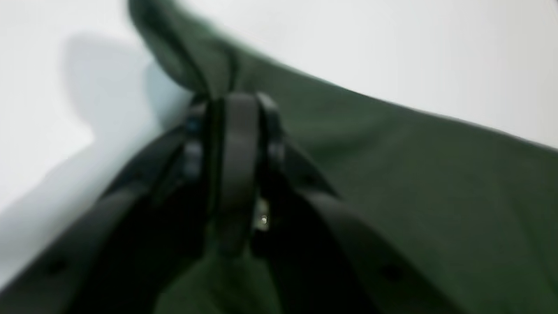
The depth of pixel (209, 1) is 19.1 cm.
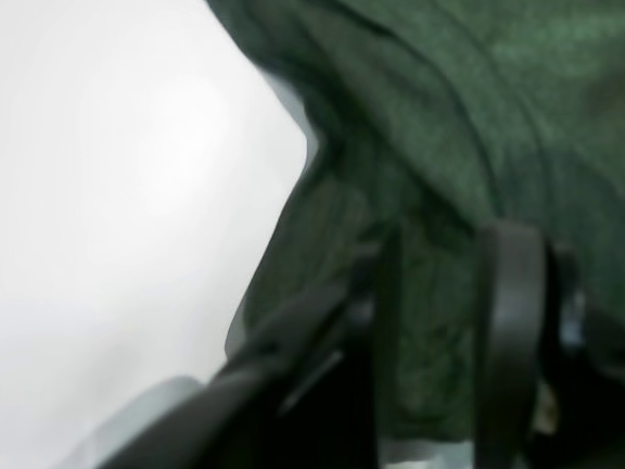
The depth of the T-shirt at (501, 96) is 20.3 cm.
